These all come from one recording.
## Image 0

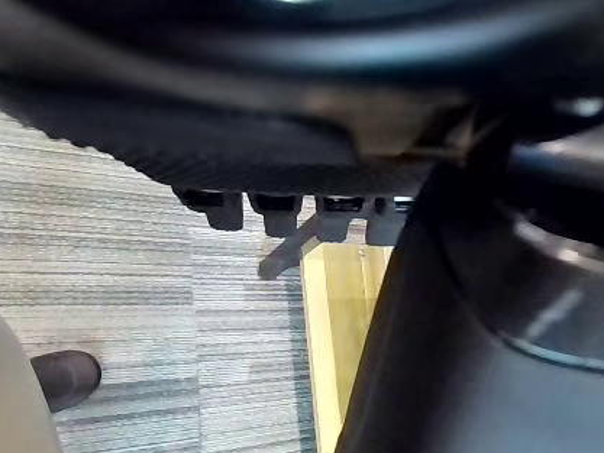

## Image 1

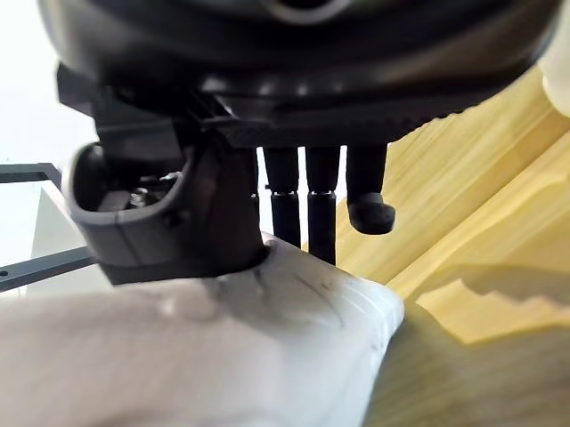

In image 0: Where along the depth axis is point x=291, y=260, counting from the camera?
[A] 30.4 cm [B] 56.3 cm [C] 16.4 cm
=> [B] 56.3 cm
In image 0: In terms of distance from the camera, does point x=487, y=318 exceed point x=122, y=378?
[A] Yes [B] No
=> [B] No
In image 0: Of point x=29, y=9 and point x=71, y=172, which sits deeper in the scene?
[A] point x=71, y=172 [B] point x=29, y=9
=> [A] point x=71, y=172
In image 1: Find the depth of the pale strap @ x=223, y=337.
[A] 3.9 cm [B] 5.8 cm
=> [B] 5.8 cm
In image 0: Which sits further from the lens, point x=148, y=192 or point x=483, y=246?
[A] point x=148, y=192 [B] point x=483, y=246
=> [A] point x=148, y=192
